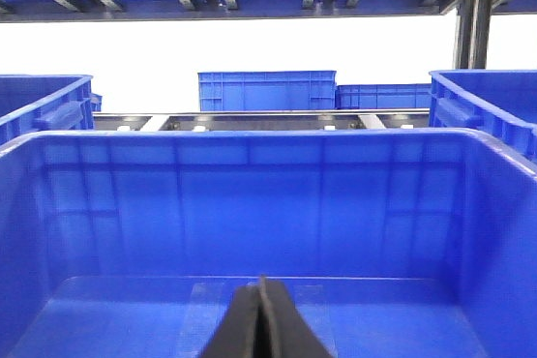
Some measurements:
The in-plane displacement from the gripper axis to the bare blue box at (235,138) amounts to 2.0 centimetres left and 4.1 centimetres down.
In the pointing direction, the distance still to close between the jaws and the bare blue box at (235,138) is 33.7 centimetres.
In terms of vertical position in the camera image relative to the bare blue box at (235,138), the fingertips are further down.
